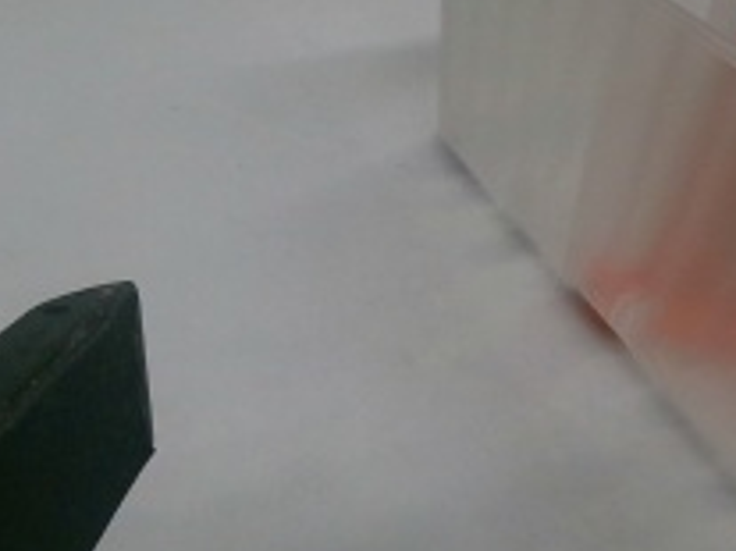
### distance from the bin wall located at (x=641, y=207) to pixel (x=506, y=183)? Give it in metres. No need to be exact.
roughly 0.06 m

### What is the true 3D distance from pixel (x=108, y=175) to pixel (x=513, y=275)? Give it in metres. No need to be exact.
roughly 0.13 m

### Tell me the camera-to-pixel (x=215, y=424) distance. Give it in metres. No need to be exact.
roughly 0.18 m

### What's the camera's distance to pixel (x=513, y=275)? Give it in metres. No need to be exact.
roughly 0.22 m

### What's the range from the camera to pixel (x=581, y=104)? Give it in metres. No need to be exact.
roughly 0.18 m

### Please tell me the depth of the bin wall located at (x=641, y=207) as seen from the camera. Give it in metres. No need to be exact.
roughly 0.17 m

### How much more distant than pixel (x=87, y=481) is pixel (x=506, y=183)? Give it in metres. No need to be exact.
roughly 0.15 m

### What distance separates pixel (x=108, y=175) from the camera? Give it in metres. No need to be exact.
roughly 0.24 m

